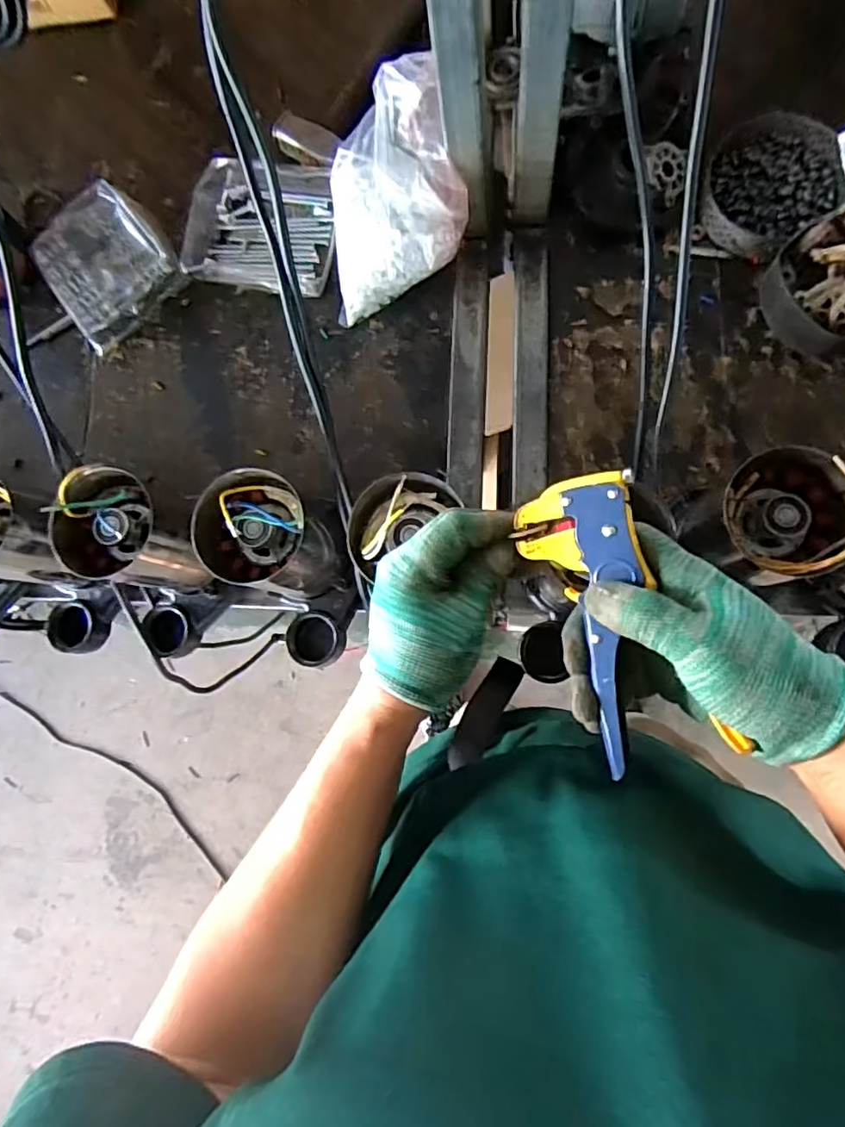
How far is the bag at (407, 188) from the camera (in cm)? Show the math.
Opposite edges: (385, 62), (404, 294)
Physical span ~ 23.2 cm
Span in the image = sqrt((404 - 385)**2 + (294 - 62)**2) = 233 px
Focal length ~ 590 px
Distance from the camera = focal length * physical span / span in the image = 590 * 23.2 / 233 = 58.7 cm
